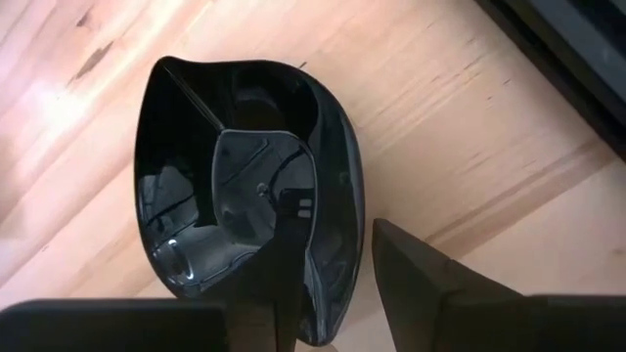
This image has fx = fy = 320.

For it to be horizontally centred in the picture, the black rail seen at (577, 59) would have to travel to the left.
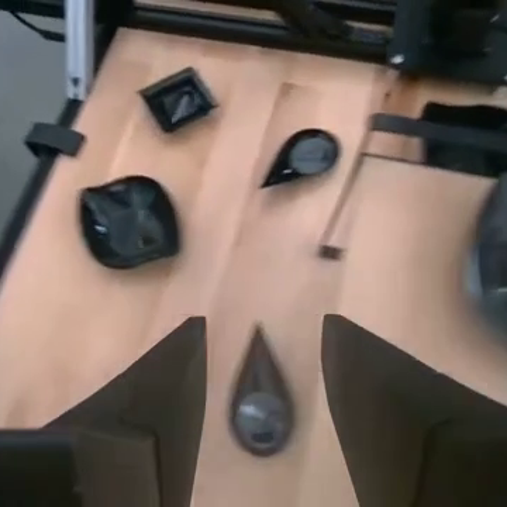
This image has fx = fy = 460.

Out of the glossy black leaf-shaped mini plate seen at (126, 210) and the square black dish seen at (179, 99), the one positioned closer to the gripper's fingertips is the glossy black leaf-shaped mini plate.
